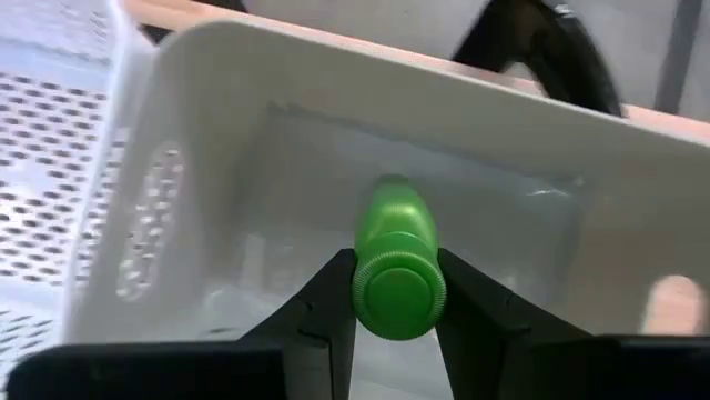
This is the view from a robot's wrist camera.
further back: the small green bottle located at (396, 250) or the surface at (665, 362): small green bottle located at (396, 250)
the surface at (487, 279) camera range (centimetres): 8.2
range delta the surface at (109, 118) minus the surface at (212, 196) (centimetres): -7.3
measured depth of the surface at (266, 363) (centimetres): 3.4
